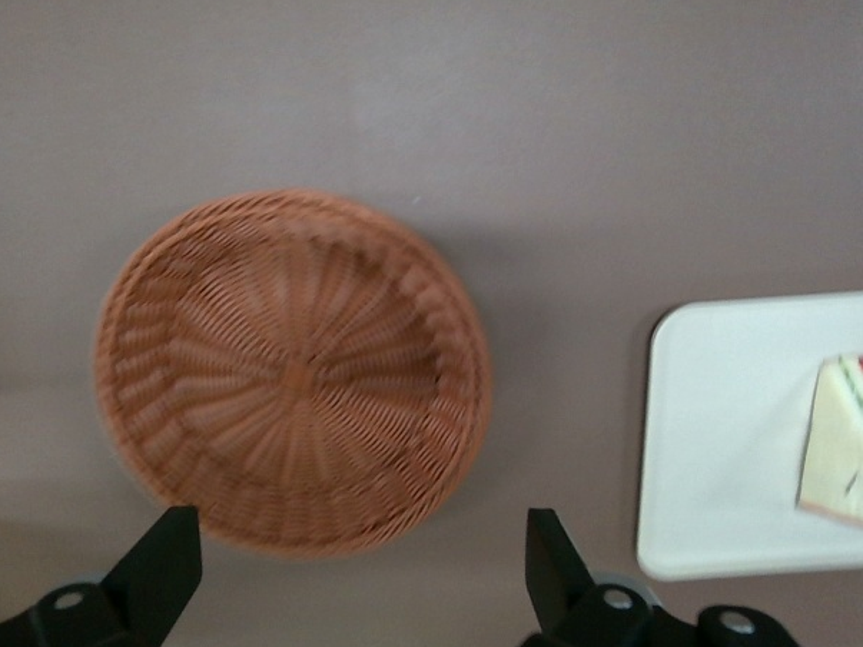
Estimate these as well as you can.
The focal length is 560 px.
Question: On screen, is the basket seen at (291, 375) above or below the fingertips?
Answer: The basket seen at (291, 375) appears above the fingertips in the frame.

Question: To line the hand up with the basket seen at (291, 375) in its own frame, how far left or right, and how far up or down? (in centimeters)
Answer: Shift 8.2 centimeters left and 2.7 centimeters down.

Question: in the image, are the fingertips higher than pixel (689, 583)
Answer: Yes.

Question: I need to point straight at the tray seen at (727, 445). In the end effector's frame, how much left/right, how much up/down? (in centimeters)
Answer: You'd move 29.7 centimeters right and 9.7 centimeters down.

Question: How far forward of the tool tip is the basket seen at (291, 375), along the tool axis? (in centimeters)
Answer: Looks like 29.0 centimeters.

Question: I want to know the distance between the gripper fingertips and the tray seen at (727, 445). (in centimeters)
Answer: Something like 44.3 centimeters.

